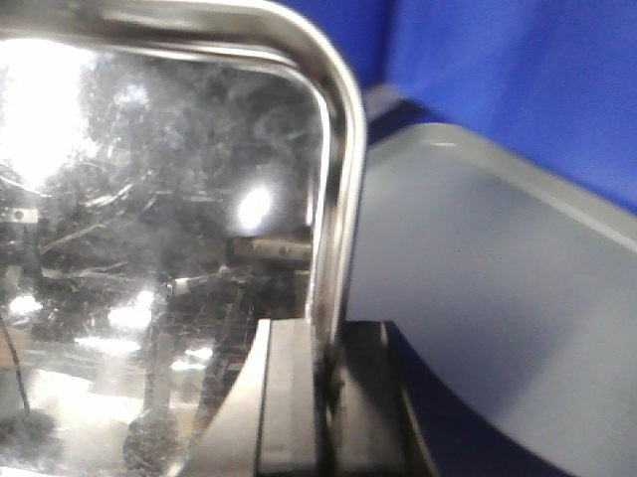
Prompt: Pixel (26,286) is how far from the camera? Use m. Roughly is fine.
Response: 0.15 m.

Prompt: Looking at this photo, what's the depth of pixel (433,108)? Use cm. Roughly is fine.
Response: 41 cm.

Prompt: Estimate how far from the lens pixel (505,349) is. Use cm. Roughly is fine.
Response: 28 cm.

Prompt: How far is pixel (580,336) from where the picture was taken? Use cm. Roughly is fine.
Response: 28 cm.

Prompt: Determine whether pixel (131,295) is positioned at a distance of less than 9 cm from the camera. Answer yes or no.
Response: No.

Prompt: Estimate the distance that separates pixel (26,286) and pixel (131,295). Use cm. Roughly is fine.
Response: 3 cm.

